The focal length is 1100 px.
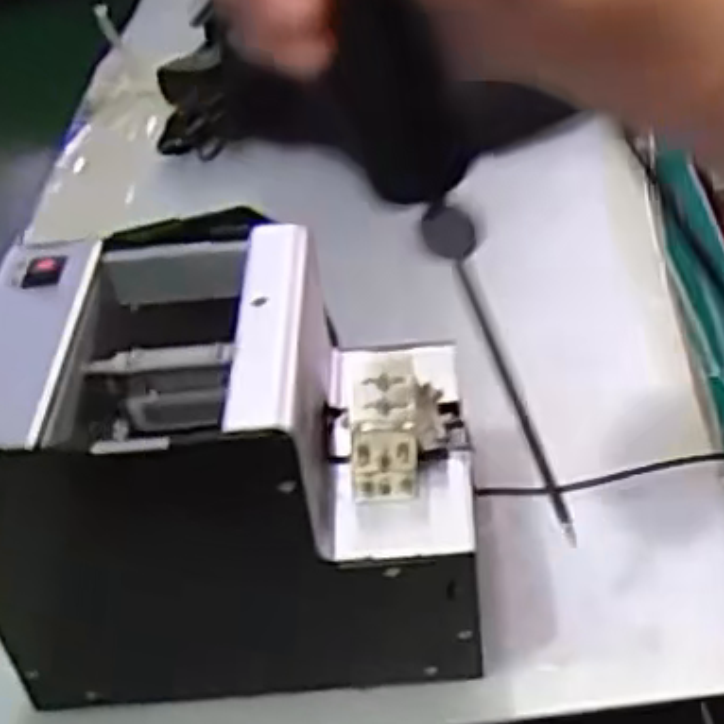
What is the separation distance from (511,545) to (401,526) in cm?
9.1

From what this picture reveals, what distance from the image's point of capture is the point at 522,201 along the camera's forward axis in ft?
1.94

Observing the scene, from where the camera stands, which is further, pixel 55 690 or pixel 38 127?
pixel 38 127

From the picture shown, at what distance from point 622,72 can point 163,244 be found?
21.9 centimetres

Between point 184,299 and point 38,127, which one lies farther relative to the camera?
point 38,127

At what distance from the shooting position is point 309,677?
43.0 cm

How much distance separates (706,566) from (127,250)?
0.27 meters

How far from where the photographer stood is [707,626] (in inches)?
17.12

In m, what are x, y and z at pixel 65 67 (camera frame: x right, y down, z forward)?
(-0.321, -0.319, 1.232)

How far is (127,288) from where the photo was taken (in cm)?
45.5

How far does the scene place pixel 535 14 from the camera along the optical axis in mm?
269

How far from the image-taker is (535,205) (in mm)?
588

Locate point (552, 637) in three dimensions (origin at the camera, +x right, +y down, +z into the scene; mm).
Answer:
(77, 111, 433)

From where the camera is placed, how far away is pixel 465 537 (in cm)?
39.2

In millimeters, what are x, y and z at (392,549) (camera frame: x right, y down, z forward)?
(11, 67, 390)

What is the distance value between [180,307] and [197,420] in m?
0.06

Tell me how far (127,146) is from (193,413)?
44.1 centimetres

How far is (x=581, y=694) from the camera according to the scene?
16.40 inches

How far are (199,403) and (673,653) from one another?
0.695 feet

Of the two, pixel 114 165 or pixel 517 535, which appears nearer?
pixel 517 535

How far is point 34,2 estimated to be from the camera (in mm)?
1266

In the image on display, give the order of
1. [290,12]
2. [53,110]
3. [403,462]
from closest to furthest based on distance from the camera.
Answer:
[290,12] → [403,462] → [53,110]

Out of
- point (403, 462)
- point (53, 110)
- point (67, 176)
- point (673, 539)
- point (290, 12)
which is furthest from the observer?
point (53, 110)
